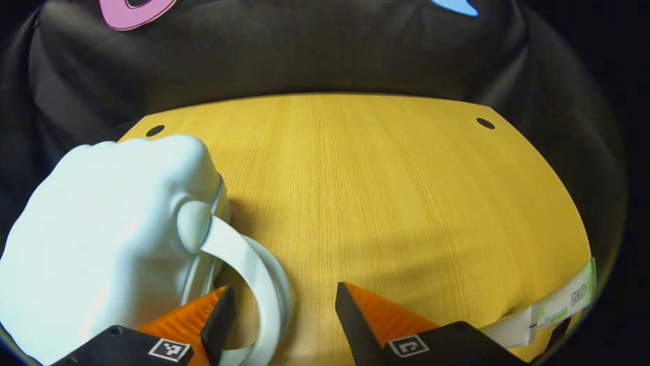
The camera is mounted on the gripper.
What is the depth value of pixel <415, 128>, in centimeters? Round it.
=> 47 centimeters
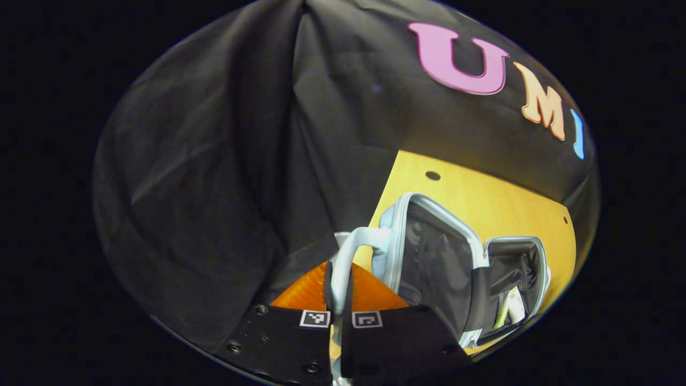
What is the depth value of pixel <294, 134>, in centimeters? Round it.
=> 56 centimeters
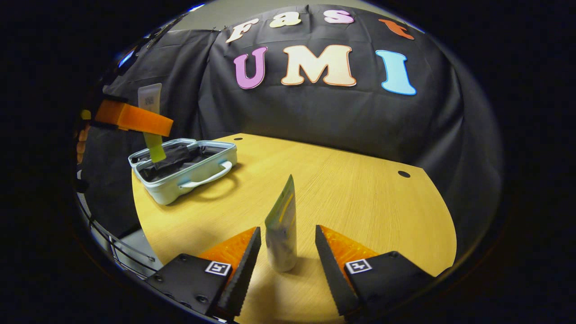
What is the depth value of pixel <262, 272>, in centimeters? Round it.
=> 15 centimeters
